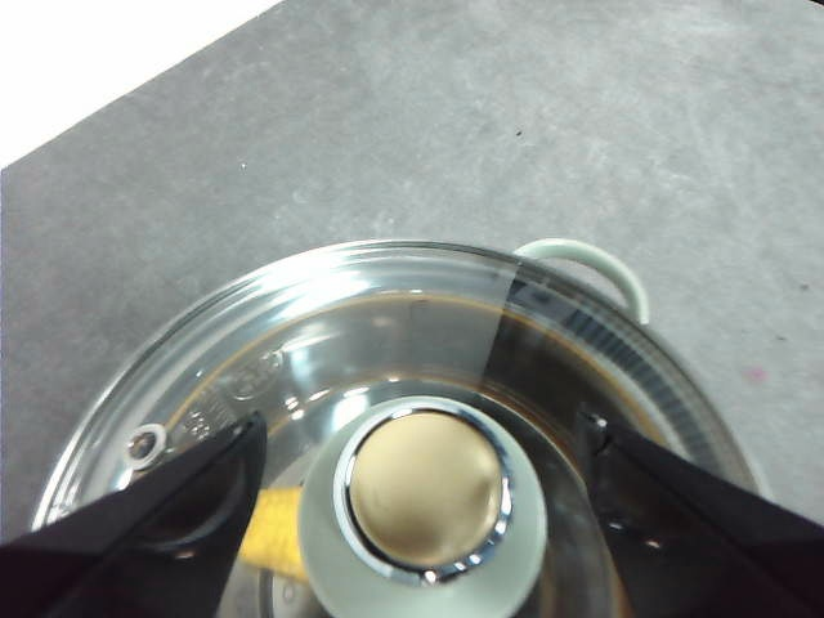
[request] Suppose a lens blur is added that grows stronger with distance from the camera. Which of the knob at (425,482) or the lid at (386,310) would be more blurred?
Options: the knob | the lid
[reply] the lid
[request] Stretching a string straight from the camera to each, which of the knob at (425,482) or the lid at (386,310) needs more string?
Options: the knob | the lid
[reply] the lid
